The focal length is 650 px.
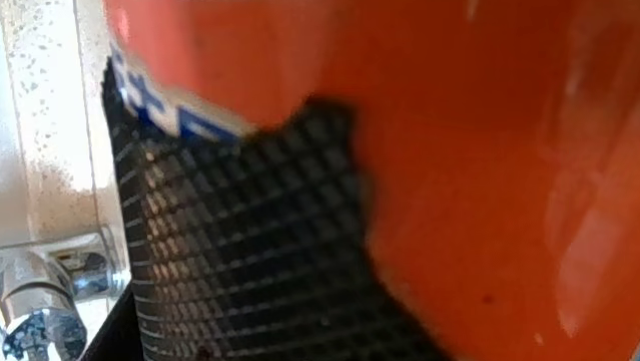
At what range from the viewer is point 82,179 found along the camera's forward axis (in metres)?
0.44

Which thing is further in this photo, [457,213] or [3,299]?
[3,299]

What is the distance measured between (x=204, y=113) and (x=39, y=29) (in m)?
0.39

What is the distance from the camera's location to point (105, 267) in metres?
0.41

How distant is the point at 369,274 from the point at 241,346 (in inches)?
0.61

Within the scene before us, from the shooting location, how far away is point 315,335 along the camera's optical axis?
0.201 feet

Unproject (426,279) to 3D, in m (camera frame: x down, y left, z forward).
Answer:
(0.009, -0.010, 0.059)

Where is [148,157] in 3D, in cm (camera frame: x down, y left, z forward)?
(-0.2, 1.6, 6.1)

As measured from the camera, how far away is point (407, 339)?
6.1 centimetres

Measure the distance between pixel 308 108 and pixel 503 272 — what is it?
2.3 centimetres

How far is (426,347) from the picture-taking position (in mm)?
61

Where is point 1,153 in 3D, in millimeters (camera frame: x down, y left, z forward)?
(-17, 204, 413)

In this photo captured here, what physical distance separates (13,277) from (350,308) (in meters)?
0.36

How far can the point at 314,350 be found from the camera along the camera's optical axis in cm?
6.2

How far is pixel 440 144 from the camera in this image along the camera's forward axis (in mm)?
54

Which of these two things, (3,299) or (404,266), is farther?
(3,299)

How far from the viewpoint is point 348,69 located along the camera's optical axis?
0.172 feet

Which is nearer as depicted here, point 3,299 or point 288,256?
point 288,256

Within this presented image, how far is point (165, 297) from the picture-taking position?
0.217 feet

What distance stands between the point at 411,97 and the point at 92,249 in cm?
39.1

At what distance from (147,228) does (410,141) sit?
2.7cm
